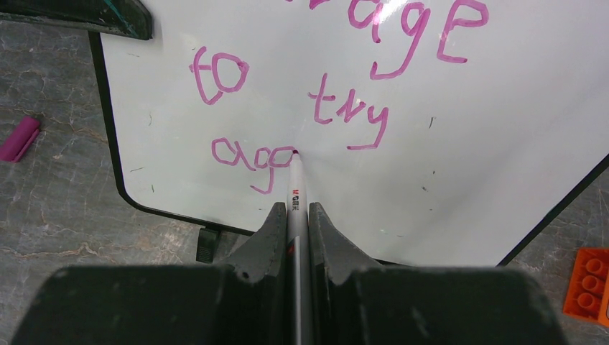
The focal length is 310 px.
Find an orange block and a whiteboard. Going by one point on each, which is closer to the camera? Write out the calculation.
Orange block: pixel (587, 302), depth: about 26.5 cm
Whiteboard: pixel (442, 169), depth: about 18.9 cm
Depths: 18.9 < 26.5
Closer to the camera: whiteboard
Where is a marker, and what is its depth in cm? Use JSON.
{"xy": [299, 264], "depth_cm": 10.3}
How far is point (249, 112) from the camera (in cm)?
18.0
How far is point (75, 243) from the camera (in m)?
0.247
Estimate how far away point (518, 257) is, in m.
0.281
